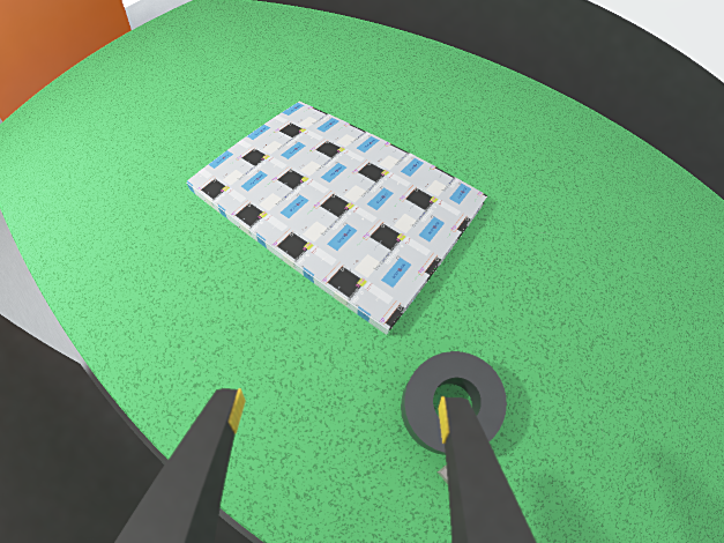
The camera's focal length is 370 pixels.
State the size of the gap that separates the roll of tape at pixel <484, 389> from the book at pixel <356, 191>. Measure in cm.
3.4 cm.
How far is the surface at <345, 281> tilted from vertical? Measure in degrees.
90 degrees.
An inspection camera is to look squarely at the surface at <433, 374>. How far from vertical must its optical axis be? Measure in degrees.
0 degrees.
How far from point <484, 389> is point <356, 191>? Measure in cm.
19.3 cm.
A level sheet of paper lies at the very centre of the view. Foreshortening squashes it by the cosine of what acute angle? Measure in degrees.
30 degrees.
